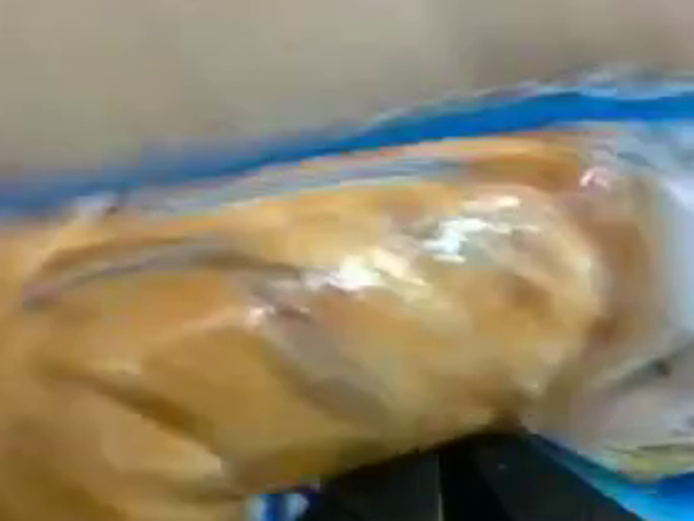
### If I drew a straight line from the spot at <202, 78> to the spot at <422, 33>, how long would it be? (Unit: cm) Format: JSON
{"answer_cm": 2.7}

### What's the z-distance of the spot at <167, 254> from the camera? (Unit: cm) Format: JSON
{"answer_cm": 10.1}

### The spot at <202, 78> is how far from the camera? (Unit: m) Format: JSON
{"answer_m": 0.100}

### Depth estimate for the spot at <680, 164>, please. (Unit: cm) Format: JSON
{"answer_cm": 10.8}

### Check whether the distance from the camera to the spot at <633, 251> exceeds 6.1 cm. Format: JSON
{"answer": true}

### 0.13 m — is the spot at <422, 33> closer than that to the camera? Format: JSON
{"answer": true}

